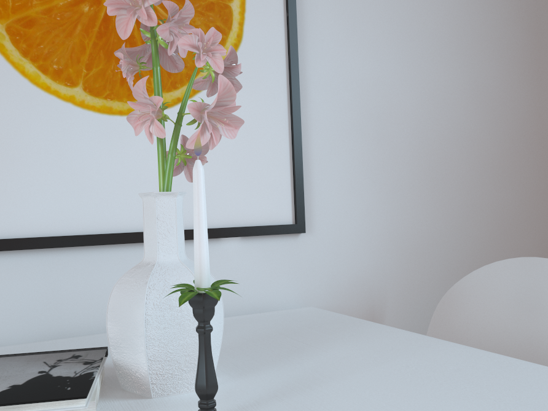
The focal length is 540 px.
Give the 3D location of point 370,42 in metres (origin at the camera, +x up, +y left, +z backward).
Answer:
(0.40, -0.24, -1.34)

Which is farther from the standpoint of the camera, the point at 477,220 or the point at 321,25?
the point at 477,220

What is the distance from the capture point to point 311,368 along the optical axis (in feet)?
2.38

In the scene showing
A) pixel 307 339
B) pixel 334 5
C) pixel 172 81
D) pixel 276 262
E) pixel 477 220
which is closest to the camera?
pixel 307 339

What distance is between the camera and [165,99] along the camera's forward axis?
42.6 inches

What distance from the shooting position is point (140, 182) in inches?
41.5

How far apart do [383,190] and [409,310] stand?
31cm

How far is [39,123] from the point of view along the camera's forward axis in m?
0.97

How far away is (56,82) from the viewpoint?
3.24 ft

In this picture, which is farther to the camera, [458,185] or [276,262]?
[458,185]

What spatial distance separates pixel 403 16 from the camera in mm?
1396

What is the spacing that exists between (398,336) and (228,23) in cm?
72

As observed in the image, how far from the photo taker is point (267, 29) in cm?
120

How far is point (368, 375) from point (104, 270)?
56 centimetres

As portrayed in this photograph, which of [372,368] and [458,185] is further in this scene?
[458,185]

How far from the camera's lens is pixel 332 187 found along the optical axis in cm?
128

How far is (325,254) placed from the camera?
126cm

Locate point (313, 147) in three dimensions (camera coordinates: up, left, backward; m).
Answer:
(0.13, -0.09, -1.26)

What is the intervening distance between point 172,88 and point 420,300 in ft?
2.64

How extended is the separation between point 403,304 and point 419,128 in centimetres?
45

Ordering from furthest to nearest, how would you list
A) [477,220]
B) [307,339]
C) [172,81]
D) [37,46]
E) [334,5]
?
[477,220], [334,5], [172,81], [37,46], [307,339]

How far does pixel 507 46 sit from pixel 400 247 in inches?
27.2

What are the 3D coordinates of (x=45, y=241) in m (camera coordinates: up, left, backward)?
(-0.07, 0.41, -0.96)
